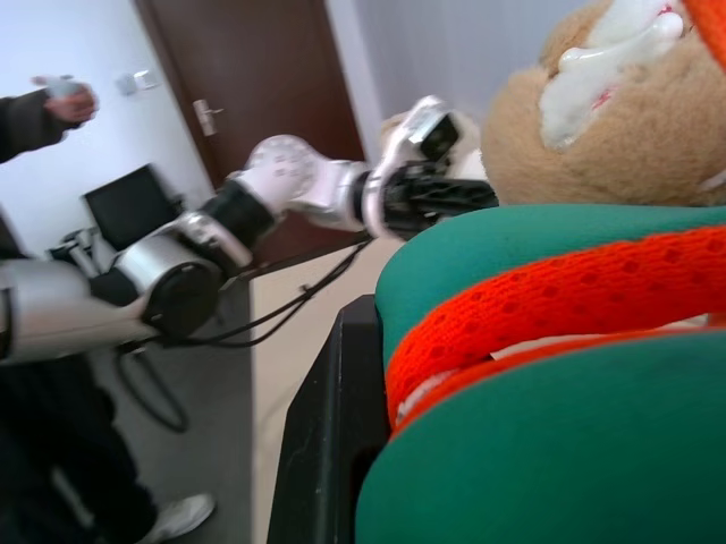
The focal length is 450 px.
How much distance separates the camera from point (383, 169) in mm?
337

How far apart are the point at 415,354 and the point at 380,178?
28.7cm

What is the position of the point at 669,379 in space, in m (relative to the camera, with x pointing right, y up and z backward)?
(0.036, -0.012, -0.050)

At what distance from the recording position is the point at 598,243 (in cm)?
6.1

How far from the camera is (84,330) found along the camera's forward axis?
30.3 cm

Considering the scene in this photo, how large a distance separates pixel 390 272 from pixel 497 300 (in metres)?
0.03

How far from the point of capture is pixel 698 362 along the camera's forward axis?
0.05 meters

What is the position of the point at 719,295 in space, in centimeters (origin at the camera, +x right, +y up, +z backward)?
(4.8, -0.3, -5.8)

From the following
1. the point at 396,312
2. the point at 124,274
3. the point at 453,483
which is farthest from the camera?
the point at 124,274

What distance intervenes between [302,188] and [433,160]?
0.11 metres

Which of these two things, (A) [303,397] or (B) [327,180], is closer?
(A) [303,397]

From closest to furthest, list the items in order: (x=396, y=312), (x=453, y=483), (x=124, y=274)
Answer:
(x=453, y=483), (x=396, y=312), (x=124, y=274)

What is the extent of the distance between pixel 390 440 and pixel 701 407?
36 millimetres

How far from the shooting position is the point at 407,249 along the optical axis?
84mm

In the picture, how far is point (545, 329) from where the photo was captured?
0.06m

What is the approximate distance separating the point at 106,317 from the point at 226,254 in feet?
0.32

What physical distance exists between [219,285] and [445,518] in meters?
0.33

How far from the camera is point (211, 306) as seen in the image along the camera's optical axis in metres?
0.36

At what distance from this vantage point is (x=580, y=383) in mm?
53

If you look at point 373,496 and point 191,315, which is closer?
point 373,496

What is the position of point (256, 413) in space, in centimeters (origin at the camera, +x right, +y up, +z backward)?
(-10.1, -14.3, -45.2)

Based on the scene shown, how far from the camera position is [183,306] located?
1.111 ft
